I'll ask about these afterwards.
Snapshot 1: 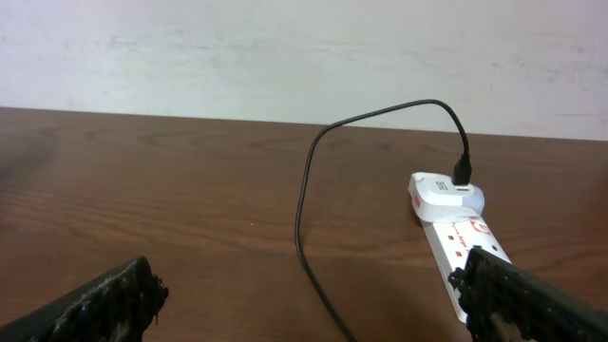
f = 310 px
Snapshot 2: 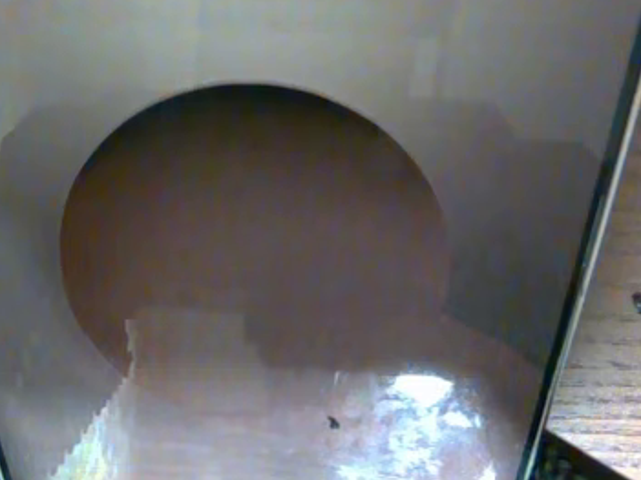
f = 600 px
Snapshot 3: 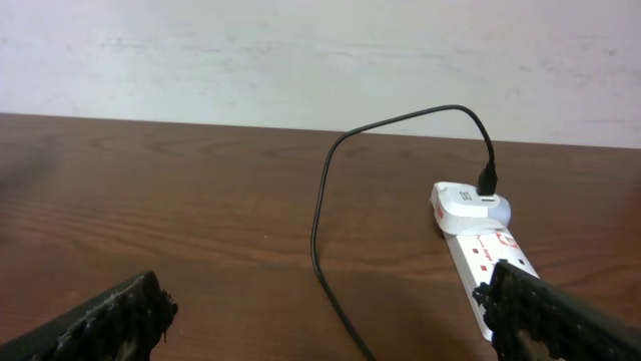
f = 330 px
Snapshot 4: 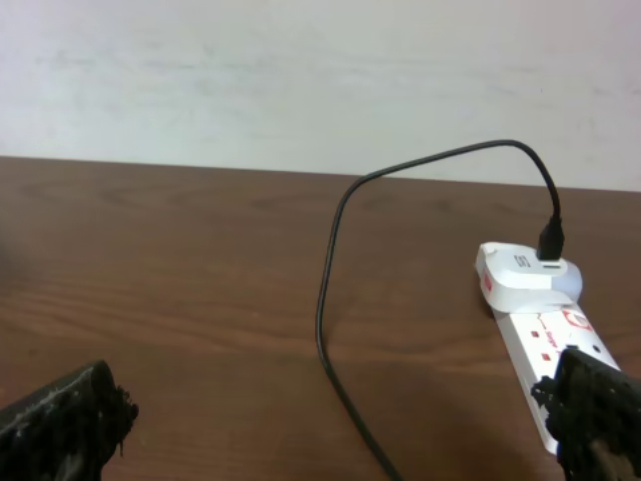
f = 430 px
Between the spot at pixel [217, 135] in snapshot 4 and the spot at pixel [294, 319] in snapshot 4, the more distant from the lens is the spot at pixel [217, 135] in snapshot 4.
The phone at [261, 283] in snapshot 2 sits 7.7 cm from the camera.
